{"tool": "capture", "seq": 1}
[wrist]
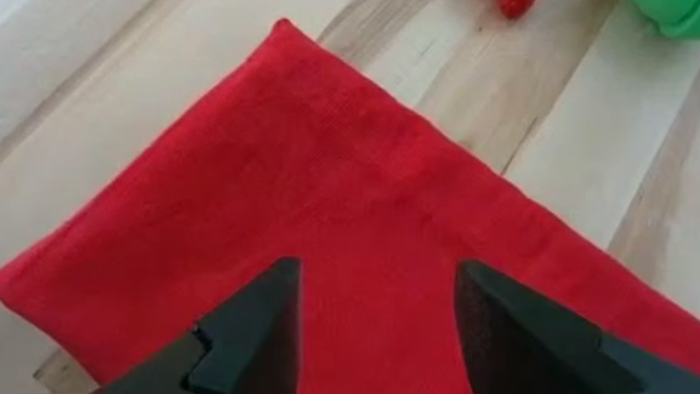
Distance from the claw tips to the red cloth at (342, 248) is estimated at 8 cm.
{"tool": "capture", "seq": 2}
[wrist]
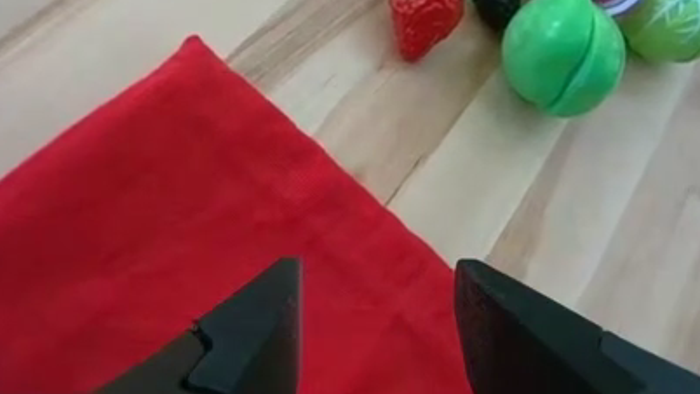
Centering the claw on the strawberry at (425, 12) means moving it 3 cm to the right and 4 cm up.
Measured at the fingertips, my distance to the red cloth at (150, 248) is 11 cm.
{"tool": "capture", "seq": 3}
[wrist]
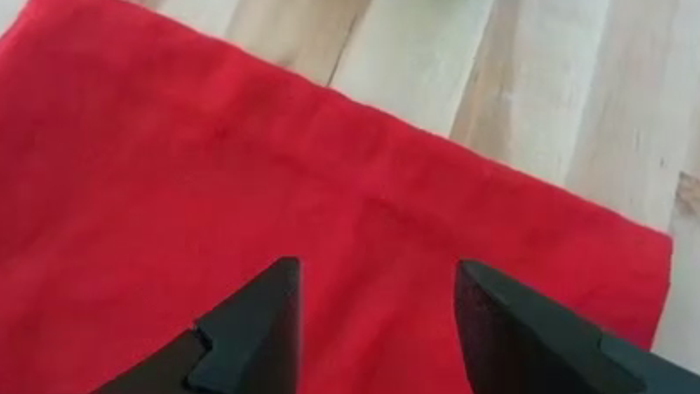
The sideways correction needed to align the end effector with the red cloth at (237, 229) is 4 cm to the left.
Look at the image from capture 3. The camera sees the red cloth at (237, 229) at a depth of 18 cm.
